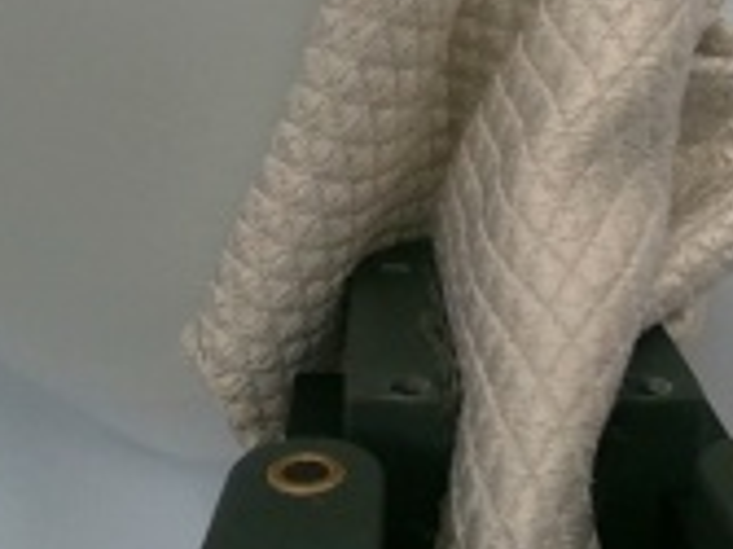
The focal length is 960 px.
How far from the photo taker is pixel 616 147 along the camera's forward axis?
0.264 feet

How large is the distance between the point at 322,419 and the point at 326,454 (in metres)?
0.02

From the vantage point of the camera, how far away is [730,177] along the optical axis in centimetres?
9.2

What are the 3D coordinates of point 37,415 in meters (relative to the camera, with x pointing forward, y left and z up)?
(0.156, 0.053, -0.023)

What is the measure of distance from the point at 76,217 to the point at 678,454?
0.08 m

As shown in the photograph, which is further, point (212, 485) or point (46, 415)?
point (46, 415)

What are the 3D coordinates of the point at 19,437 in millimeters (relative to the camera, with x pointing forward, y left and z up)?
(155, 55, -26)

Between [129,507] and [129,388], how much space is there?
20 mm

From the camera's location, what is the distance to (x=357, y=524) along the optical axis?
0.07m

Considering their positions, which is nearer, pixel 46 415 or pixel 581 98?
pixel 581 98

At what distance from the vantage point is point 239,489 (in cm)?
7.2

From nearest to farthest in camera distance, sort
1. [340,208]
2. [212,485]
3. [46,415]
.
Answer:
[340,208], [212,485], [46,415]

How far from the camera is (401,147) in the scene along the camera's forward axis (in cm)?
8.9

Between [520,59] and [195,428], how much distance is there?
0.07 meters

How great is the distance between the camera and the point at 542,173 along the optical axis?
0.08 meters

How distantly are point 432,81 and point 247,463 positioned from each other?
37 millimetres

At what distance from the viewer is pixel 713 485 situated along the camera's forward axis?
0.07 metres

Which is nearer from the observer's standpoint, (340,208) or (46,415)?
(340,208)

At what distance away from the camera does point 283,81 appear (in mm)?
93

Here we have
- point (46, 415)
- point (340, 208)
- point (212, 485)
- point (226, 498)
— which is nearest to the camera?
point (226, 498)

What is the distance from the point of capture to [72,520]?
14.4 centimetres

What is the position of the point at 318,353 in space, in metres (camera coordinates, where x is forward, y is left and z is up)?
(0.100, 0.005, -0.008)
